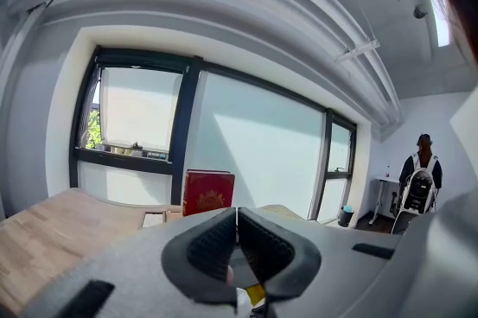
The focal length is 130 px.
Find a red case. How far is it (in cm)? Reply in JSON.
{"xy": [208, 192], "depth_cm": 43.1}
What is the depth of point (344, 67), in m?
0.920
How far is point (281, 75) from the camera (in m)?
1.019
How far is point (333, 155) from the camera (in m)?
1.583
